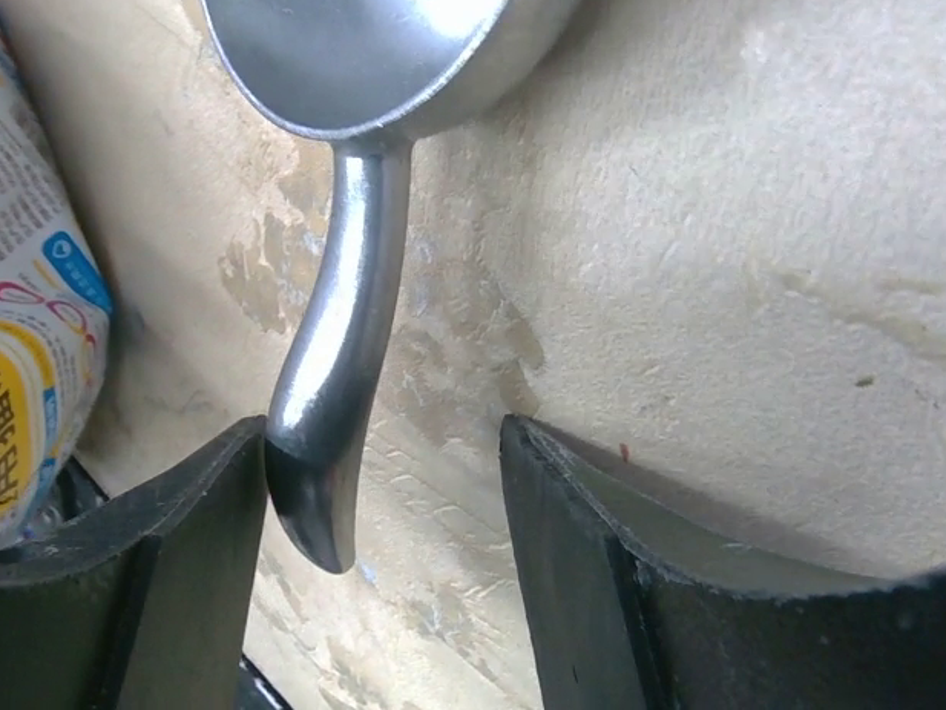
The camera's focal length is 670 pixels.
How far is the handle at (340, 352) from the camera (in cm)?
12.9
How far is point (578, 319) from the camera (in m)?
0.131
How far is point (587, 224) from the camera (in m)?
0.125
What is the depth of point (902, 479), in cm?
9.9
